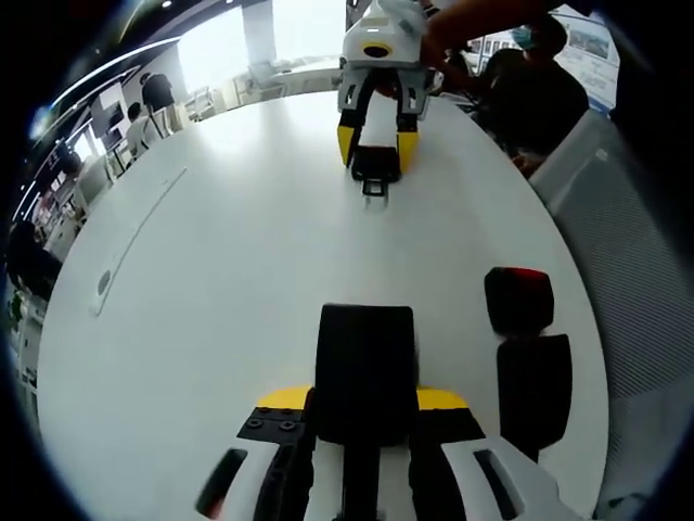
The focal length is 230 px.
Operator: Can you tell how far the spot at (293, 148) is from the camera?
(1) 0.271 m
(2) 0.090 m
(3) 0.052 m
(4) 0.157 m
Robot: 1
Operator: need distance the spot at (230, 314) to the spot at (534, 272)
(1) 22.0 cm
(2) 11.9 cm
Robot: 1
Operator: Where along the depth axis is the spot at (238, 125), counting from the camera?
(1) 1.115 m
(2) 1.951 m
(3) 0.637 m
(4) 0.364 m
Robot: 4
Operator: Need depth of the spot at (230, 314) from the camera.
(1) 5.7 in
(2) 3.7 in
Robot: 1
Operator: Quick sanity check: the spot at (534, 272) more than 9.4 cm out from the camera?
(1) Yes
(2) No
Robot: 1
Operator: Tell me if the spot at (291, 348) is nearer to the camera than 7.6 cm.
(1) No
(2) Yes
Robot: 1
